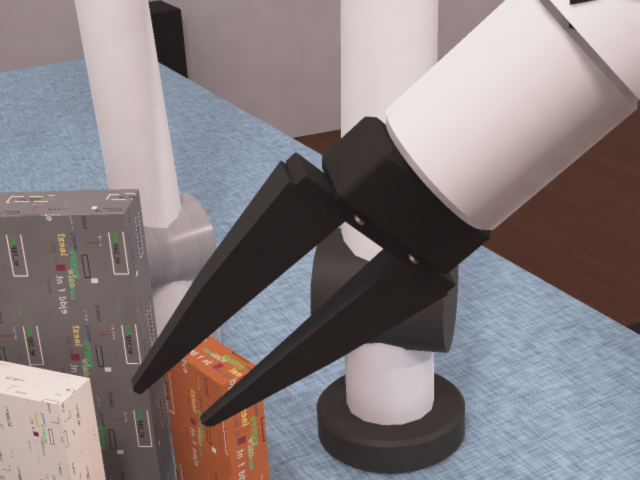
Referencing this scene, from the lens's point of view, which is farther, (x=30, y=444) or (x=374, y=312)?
(x=30, y=444)

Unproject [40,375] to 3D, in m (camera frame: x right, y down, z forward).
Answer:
(-0.208, 0.101, 0.813)

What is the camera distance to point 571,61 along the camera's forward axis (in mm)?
373

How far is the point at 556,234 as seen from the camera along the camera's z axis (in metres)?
3.346

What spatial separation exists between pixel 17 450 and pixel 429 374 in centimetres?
37.0

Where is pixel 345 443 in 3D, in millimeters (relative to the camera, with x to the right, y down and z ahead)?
(23, 182, 977)

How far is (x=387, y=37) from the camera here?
0.883m

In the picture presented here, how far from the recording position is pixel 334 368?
3.770 feet

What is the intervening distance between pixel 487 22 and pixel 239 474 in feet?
1.781

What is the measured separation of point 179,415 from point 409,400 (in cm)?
21.4

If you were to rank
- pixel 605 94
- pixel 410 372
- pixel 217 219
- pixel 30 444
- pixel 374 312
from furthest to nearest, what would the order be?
1. pixel 217 219
2. pixel 410 372
3. pixel 30 444
4. pixel 374 312
5. pixel 605 94

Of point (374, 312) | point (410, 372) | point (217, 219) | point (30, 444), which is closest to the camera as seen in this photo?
point (374, 312)

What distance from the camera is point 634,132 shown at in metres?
4.175

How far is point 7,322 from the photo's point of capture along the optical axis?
86.2cm

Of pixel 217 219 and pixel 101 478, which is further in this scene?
pixel 217 219

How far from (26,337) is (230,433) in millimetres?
181

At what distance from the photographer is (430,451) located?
971mm

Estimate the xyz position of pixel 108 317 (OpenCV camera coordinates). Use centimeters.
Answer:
(-16.5, 6.1, 85.5)

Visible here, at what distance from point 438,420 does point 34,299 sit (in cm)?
37.5

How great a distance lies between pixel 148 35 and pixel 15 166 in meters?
0.801

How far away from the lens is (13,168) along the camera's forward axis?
1782 millimetres

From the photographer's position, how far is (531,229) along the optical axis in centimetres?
339.1
